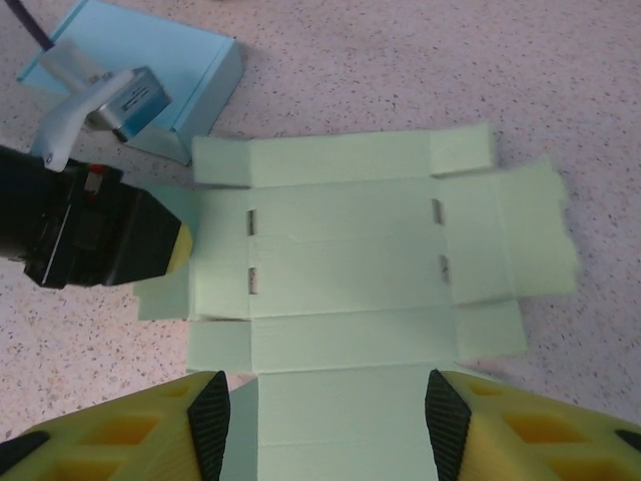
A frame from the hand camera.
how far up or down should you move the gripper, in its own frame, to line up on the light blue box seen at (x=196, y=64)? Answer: up by 6.3 cm
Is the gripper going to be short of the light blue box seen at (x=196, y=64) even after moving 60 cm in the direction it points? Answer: nope
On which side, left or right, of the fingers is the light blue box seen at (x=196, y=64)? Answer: left
